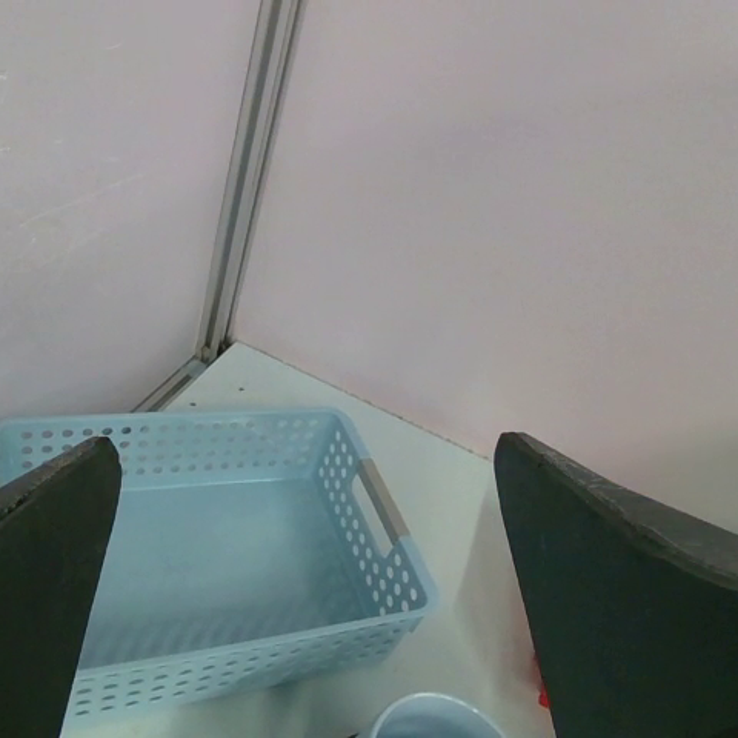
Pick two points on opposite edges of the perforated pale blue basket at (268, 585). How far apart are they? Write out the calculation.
Actual span ≈ 21.8 cm
Opposite edges: (182, 414), (240, 691)
Span in the image = √((240 - 182)² + (691 - 414)²) = 283 px
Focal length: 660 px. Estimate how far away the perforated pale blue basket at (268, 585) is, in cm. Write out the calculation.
Depth = focal length × actual span / span in the image = 660 × 21.8 / 283 = 50.8 cm
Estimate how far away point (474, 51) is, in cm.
56.8
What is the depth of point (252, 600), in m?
0.521
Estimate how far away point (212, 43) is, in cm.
55.6
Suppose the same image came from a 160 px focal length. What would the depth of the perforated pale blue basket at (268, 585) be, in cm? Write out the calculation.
Depth = focal length × actual span / span in the image = 160 × 21.8 / 283 = 12.3 cm
